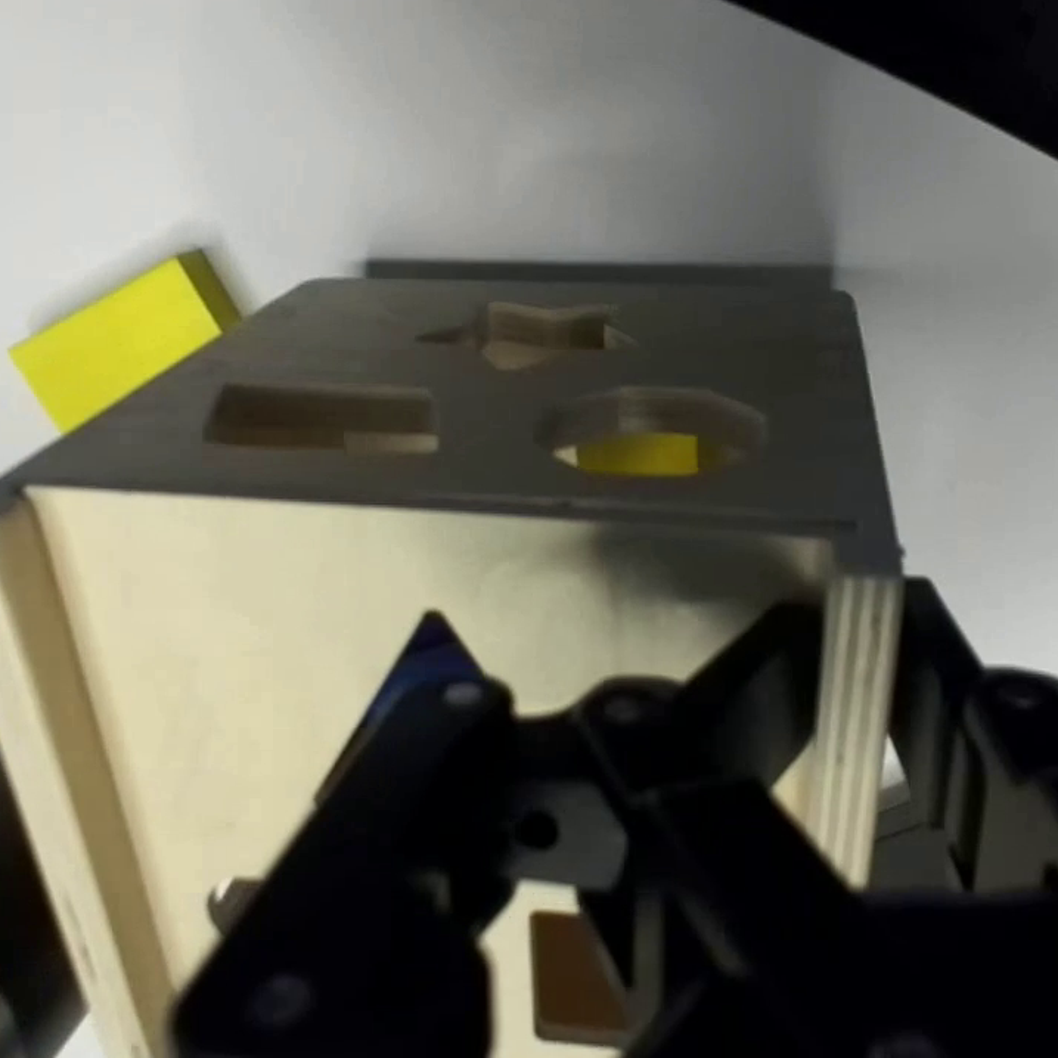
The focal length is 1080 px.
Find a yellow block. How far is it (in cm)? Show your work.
Location: (158, 317)
Edges: (34, 393), (219, 281)
Size in the image = √((219 − 34)² + (393 − 281)²) = 216 px
Physical size ≈ 6.2 cm
Distance = focal length × physical size ÷ size in the image = 1080 × 6.2 ÷ 216 = 31.0 cm
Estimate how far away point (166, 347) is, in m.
0.296
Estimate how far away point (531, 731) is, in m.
0.120
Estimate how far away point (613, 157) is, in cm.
27.8
